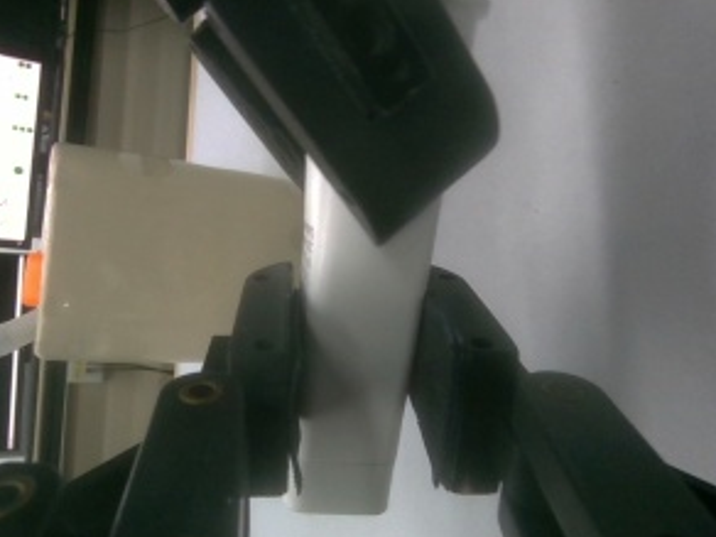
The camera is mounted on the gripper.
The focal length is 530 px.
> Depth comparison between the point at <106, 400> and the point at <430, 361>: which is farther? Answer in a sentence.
Between the point at <106, 400> and the point at <430, 361>, the one lying at greater depth is the point at <106, 400>.
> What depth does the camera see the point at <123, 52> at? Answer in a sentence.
The camera sees the point at <123, 52> at a depth of 5.4 feet.
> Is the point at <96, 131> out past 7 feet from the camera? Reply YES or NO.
NO
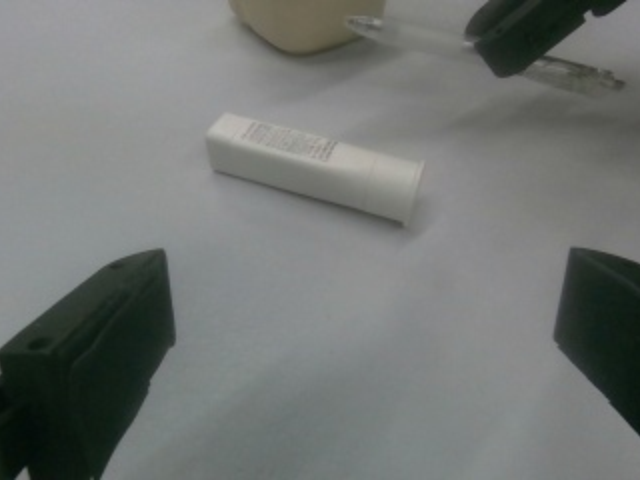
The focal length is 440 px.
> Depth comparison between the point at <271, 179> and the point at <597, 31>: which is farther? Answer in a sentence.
Between the point at <271, 179> and the point at <597, 31>, the one lying at greater depth is the point at <597, 31>.
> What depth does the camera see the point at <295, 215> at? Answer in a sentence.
The camera sees the point at <295, 215> at a depth of 0.6 feet.
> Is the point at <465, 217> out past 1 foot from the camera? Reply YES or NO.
NO
